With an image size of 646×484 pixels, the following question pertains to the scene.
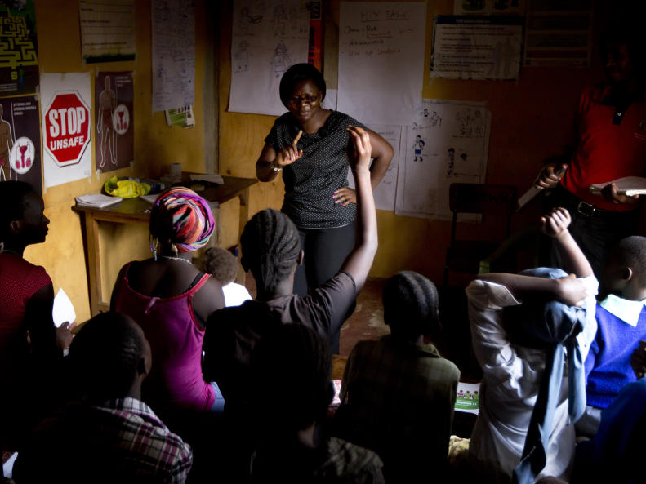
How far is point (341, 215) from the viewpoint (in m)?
2.99

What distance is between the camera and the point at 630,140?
297 cm

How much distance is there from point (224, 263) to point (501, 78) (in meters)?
2.63

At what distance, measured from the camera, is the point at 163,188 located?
389 centimetres

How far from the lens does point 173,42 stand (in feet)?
14.0

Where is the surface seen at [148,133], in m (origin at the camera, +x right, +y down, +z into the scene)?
(-1.14, -0.71, 4.12)

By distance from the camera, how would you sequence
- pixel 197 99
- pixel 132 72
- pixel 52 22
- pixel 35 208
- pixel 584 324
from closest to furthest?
pixel 584 324 < pixel 35 208 < pixel 52 22 < pixel 132 72 < pixel 197 99

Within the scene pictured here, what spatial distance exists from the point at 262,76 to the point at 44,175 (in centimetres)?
198

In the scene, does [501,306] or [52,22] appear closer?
[501,306]

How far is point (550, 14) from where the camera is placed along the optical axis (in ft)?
13.2

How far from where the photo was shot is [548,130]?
13.8ft

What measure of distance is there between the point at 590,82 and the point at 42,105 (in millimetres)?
3252

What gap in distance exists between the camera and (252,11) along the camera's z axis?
15.2 ft

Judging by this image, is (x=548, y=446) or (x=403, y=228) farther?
(x=403, y=228)

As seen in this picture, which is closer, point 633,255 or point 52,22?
point 633,255

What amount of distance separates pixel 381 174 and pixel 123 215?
4.50 feet

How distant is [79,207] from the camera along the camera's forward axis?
3430 millimetres

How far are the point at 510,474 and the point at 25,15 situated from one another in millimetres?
2828

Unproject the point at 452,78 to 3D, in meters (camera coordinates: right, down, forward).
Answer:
(0.89, -1.11, 4.33)

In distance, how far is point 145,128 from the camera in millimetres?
4087

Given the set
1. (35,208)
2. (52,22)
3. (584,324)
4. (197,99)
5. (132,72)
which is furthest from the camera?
(197,99)

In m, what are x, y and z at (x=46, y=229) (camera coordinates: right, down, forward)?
(-0.90, -0.04, 2.07)

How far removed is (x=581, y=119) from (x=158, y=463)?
273 cm
